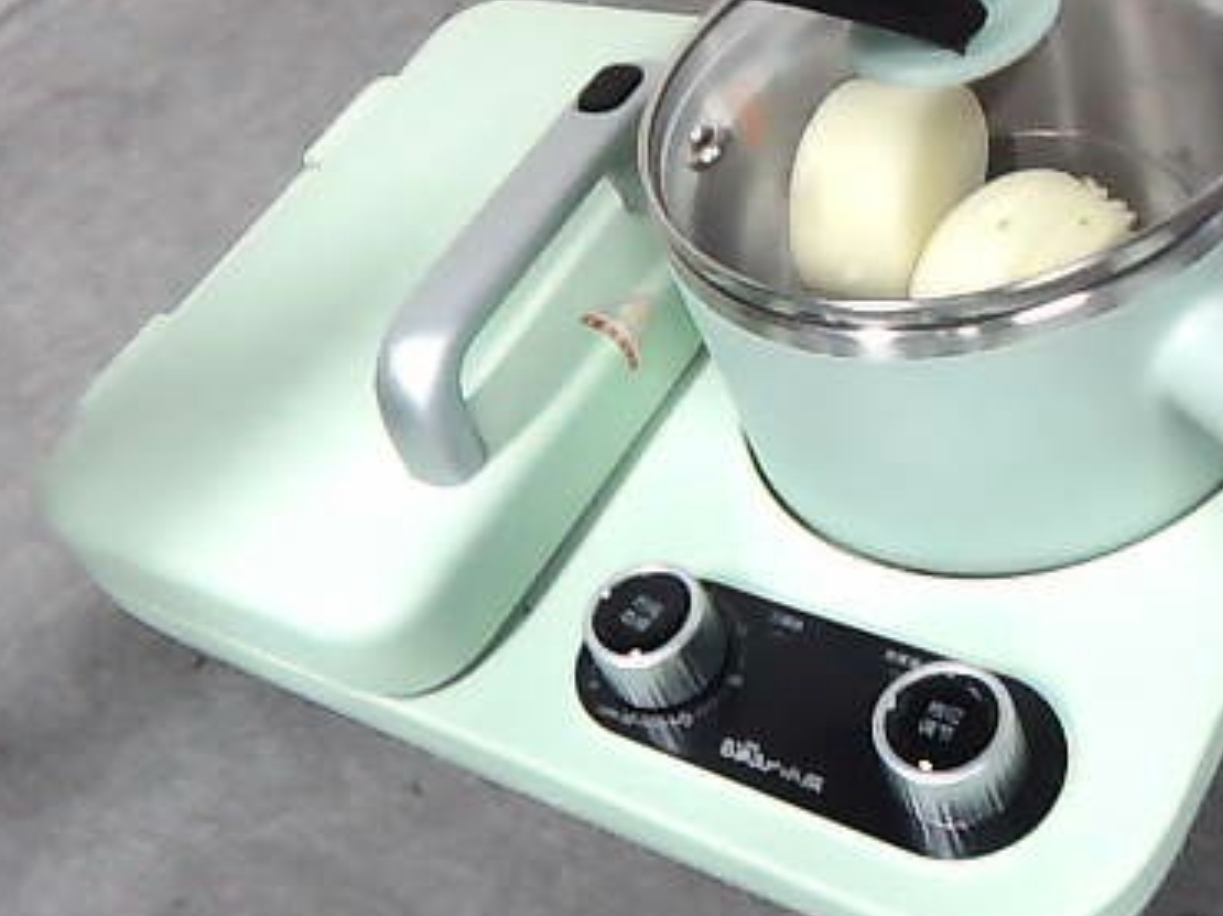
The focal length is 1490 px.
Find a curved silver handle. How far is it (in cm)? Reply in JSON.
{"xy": [424, 405], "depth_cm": 38.5}
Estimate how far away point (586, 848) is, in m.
0.429
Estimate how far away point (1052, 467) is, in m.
0.345
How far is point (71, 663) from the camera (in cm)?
53.2
